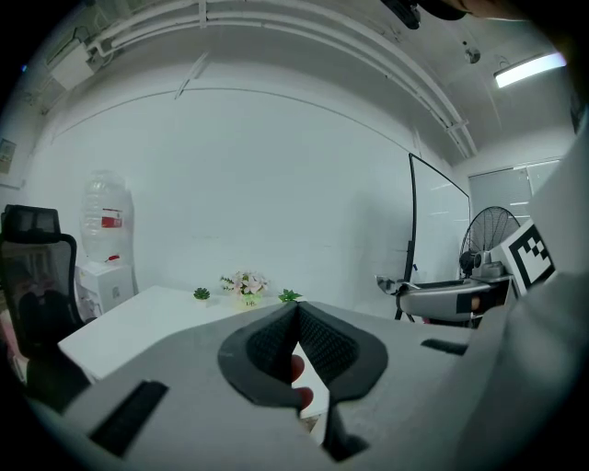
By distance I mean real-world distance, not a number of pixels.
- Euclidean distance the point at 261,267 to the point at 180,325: 19.5 in
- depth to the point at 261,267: 31.0 in
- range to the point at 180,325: 14.5 in
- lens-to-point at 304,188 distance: 33.5 in
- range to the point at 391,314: 42.7 in
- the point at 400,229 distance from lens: 42.8 in
